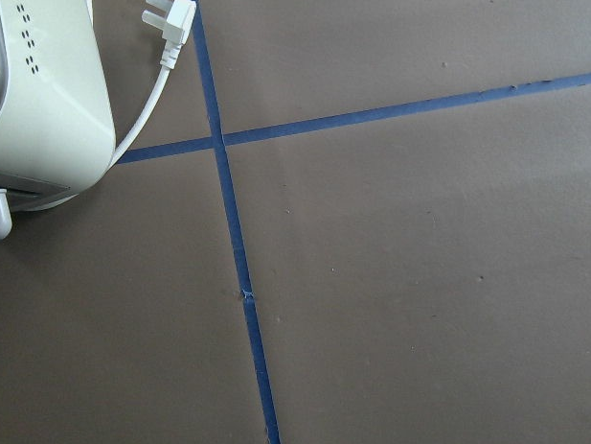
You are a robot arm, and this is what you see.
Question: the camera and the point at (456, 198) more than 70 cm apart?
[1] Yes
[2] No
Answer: [2] No

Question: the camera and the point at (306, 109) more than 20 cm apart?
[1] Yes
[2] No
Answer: [1] Yes

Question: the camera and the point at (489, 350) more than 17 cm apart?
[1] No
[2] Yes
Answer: [2] Yes

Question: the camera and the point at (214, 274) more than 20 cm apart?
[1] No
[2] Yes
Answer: [2] Yes

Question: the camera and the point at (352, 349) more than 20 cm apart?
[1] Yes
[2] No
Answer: [1] Yes

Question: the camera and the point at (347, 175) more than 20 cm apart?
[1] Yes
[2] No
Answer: [1] Yes

